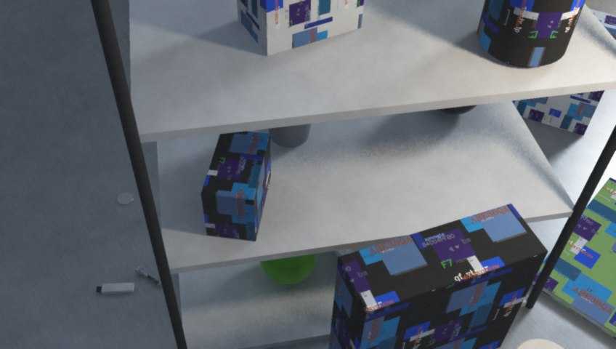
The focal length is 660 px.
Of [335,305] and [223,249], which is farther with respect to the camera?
[223,249]

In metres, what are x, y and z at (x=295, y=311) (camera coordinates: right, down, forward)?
(-0.016, 0.169, 0.813)

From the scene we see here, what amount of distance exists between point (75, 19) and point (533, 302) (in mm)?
939

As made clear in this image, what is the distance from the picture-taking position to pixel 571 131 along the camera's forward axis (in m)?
1.06

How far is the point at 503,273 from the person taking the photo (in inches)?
21.39

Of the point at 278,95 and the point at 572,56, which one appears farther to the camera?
the point at 572,56

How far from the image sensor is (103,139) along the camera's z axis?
101.9 cm

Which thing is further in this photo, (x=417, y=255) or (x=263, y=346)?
(x=263, y=346)

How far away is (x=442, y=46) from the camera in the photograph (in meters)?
0.59

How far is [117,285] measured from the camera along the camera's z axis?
0.84 m

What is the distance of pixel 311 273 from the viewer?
0.85 m

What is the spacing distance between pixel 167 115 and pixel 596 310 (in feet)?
1.97

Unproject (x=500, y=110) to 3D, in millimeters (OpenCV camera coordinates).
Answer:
(236, -79, 804)

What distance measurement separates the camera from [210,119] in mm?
516

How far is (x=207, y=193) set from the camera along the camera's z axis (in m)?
0.61

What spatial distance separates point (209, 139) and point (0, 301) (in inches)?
13.50

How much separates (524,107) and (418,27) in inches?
20.58
